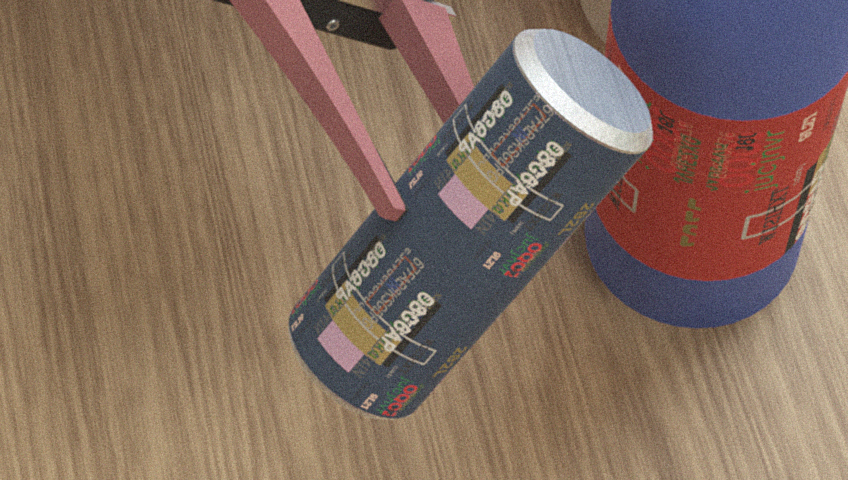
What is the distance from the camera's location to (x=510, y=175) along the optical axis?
69.8 centimetres

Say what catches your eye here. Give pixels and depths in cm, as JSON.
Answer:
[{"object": "can", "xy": [470, 224], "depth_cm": 70.8}]

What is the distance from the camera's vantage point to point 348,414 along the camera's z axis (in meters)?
0.906

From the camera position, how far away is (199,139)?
96.8 cm

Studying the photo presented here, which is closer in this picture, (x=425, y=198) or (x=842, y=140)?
(x=425, y=198)

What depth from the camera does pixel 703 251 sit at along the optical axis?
0.870 m

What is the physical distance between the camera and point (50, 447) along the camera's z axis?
0.899 m

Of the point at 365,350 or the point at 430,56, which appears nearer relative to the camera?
the point at 365,350

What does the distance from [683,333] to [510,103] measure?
25.4cm

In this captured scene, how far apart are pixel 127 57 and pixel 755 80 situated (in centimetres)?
32.5

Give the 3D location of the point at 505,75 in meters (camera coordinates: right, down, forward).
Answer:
(0.025, -0.050, 0.699)

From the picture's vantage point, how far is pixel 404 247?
720 millimetres

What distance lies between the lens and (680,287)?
0.897m

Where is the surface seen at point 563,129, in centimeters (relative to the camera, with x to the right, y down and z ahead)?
(4.1, -3.3, 68.8)

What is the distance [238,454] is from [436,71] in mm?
187

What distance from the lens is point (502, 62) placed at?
2.309 ft

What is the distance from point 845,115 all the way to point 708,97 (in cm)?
21.0

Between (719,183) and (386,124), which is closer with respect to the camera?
(719,183)
